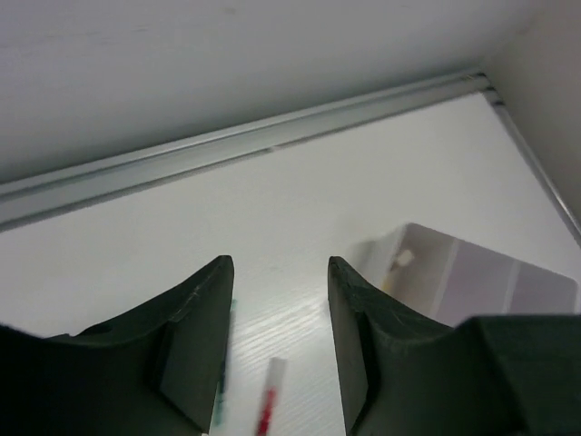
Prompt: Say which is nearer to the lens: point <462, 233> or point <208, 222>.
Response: Point <208, 222>.

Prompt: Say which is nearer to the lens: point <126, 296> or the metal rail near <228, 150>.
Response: Point <126, 296>.

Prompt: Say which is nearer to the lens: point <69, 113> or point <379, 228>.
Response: Point <69, 113>.

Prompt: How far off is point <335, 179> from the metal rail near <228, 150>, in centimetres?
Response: 13.4 centimeters.

